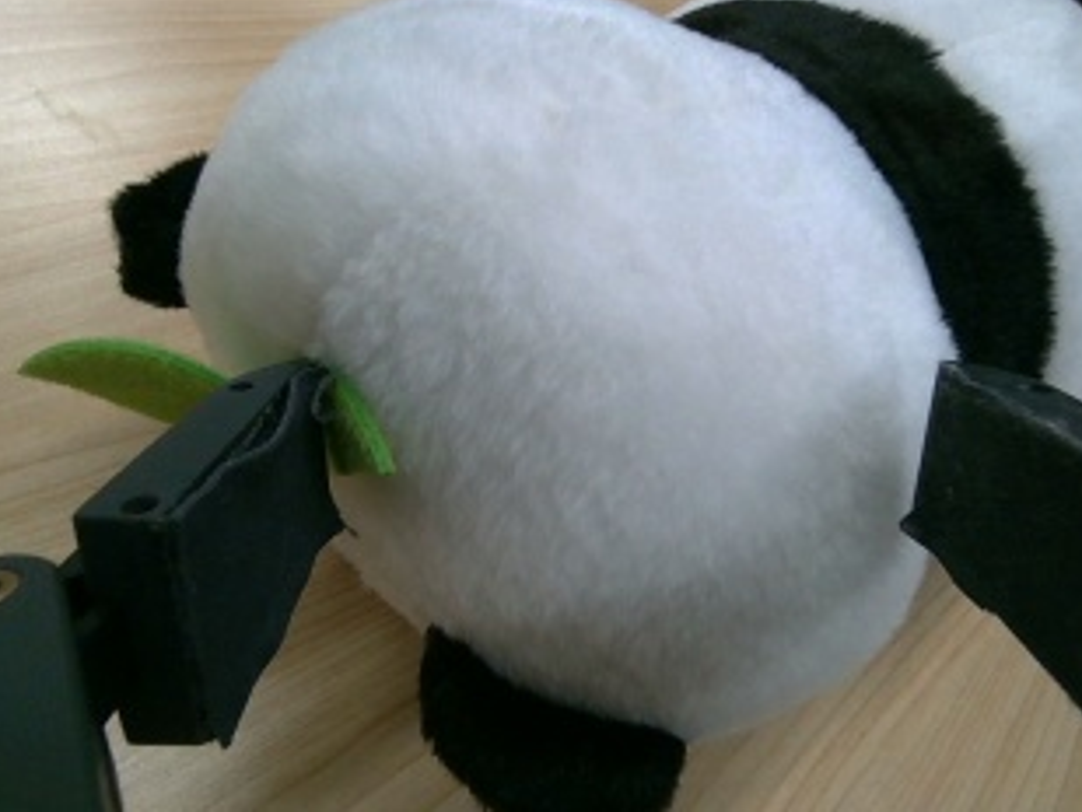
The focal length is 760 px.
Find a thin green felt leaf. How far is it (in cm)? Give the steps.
Position in the image: (351, 432)
Edge pixels: (360, 390), (360, 470)
Size in pixels = 470 - 390 = 80 px
Real size: about 1.0 cm
Distance from the camera = focal length * real size / size in pixels = 760 * 1.0 / 80 = 9.5 cm
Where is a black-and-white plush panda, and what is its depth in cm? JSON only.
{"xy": [635, 236], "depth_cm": 10.8}
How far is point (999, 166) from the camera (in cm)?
13.6
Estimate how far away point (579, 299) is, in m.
0.106
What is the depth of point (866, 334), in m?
0.114
